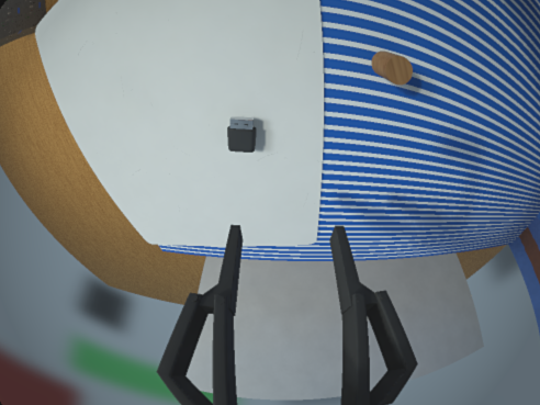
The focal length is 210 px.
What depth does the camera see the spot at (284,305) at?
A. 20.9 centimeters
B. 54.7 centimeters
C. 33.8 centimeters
B.
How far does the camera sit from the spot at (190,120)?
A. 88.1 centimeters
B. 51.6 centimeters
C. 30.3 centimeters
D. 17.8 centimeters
D.
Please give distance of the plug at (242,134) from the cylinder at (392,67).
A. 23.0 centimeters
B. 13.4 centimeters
B.
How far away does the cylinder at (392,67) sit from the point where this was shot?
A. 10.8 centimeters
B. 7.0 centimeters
A.
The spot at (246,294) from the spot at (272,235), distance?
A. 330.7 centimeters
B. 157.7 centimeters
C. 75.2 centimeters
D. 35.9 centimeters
D.
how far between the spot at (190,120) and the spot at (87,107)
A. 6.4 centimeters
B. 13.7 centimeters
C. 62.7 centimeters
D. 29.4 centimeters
B.
